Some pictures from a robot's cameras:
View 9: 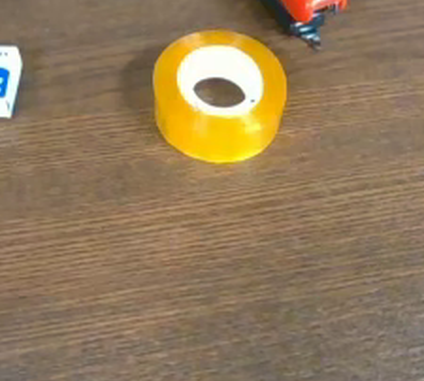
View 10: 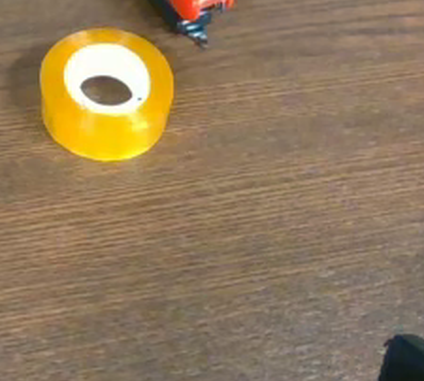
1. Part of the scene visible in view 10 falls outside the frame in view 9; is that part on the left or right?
right
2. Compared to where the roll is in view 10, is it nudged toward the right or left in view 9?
right
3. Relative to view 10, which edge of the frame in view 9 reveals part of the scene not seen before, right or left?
left
